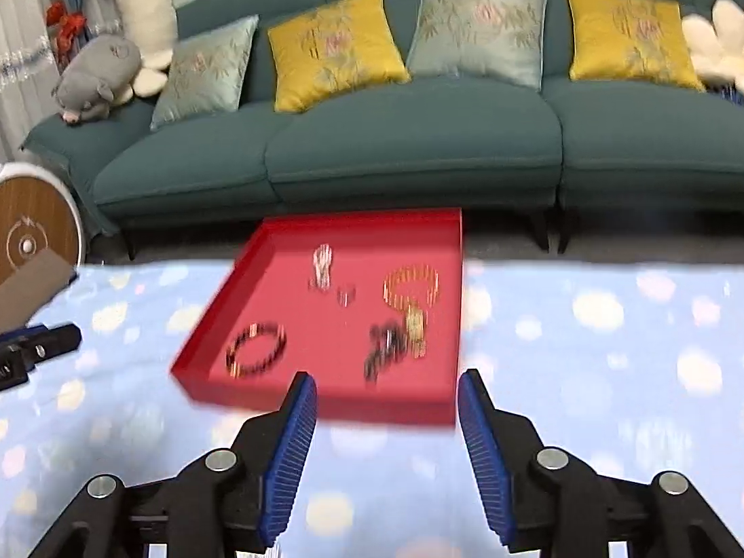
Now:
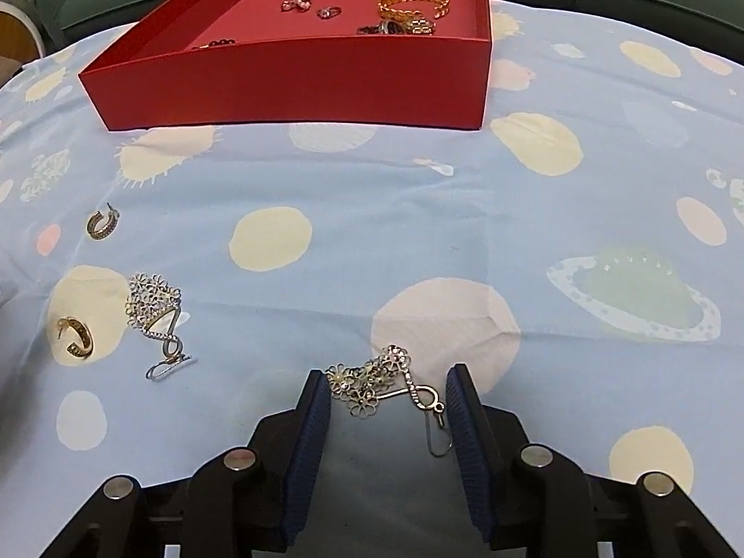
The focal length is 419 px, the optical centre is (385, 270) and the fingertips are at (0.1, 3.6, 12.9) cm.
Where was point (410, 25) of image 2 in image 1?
[408, 323]
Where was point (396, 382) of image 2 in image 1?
out of view
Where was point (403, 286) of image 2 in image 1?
[406, 542]
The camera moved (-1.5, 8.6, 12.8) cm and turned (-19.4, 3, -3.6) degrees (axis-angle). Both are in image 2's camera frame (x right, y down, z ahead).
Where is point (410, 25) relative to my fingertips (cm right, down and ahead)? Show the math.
Same point in image 1: (408, 323)
Lens distortion: too large to triangulate
Estimated depth ≈ 24.5 cm
Right of the camera ≈ 1.7 cm
Down from the camera ≈ -16.4 cm
Offset = (right, down, depth) − fingertips = (1.7, -16.4, 24.5) − (0.1, 3.6, 12.9) = (1.6, -20.0, 11.6) cm
Between the fingers? no
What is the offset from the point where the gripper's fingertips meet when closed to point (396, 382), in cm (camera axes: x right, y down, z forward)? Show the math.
Same point in image 1: out of view, so can't triangulate
Estimated depth ≈ 12.6 cm
Right of the camera = (x − centre x) × depth / focal length = (396 − 385) × 12.6 / 419 = 0.3 cm
Down from the camera = (y − centre y) × depth / focal length = (382 − 270) × 12.6 / 419 = 3.4 cm
Offset = (right, down, depth) − fingertips = (0.3, 3.4, 12.6) − (0.1, 3.6, 12.9) = (0.2, -0.2, -0.3) cm
Between the fingers? yes
